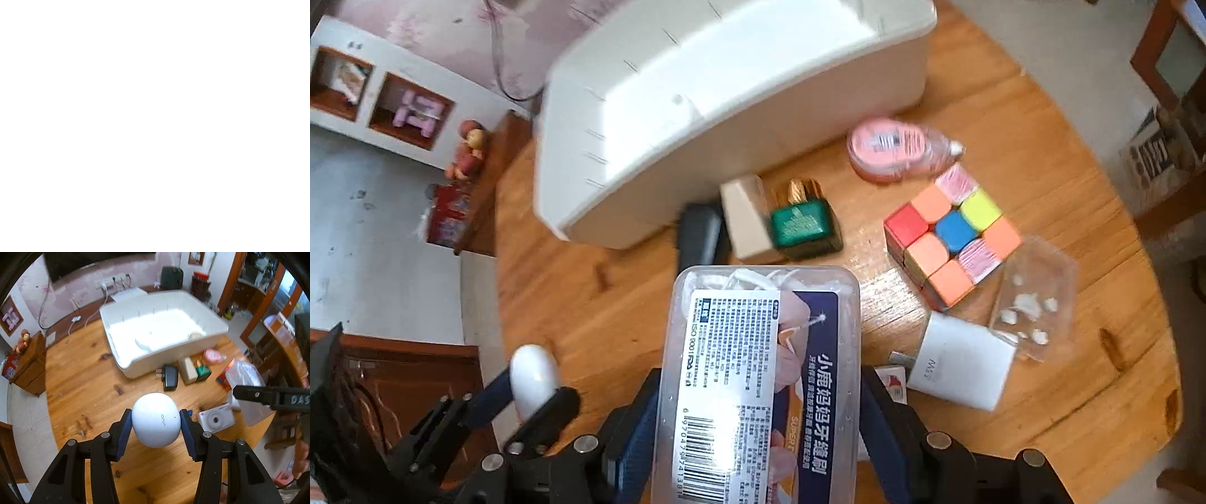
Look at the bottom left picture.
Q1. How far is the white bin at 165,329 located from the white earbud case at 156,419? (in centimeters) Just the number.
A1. 32.4

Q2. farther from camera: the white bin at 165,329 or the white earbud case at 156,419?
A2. white bin

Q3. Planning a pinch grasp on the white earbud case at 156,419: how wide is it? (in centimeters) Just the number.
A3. 4.5

